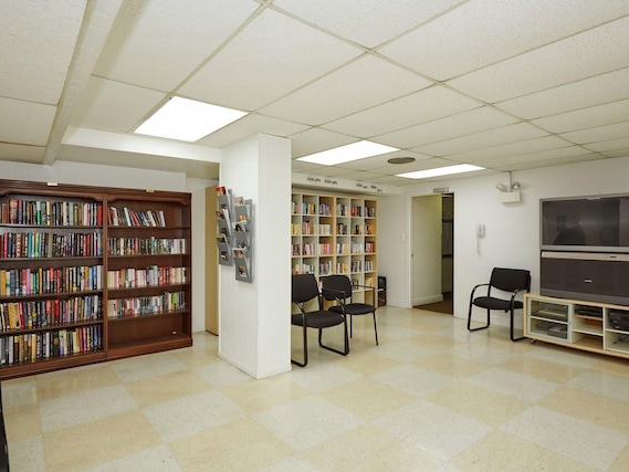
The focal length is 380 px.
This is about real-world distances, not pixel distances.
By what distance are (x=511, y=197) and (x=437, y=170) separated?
3.89 feet

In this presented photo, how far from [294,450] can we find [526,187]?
200 inches

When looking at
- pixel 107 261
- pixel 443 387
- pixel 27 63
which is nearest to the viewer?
pixel 27 63

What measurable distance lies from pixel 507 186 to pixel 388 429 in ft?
15.0

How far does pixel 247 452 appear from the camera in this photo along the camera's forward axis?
2.49 meters

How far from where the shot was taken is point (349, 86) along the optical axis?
8.39 feet

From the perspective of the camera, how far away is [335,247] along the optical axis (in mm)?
6696

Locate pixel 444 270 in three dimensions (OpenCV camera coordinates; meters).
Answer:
(3.25, 0.86, 9.39)

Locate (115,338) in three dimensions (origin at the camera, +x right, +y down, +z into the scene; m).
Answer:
(-2.49, 1.29, 4.67)

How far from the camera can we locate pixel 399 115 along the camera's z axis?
3.15 m

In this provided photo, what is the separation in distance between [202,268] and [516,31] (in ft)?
15.7

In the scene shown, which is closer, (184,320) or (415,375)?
(415,375)

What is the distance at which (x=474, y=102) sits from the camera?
288 centimetres

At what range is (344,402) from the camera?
10.6 feet

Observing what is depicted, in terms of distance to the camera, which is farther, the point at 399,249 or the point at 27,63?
the point at 399,249

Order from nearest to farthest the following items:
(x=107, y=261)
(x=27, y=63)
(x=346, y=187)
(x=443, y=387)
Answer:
(x=27, y=63) → (x=443, y=387) → (x=107, y=261) → (x=346, y=187)

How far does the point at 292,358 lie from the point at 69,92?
3346mm

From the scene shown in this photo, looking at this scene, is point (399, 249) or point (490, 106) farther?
point (399, 249)

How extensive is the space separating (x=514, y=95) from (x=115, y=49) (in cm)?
263

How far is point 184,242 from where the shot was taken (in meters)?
4.92

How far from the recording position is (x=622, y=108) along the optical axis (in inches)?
118

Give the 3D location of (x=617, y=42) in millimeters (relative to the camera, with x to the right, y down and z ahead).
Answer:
(1586, -1013, 1983)

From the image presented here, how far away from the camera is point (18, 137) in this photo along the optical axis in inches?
124
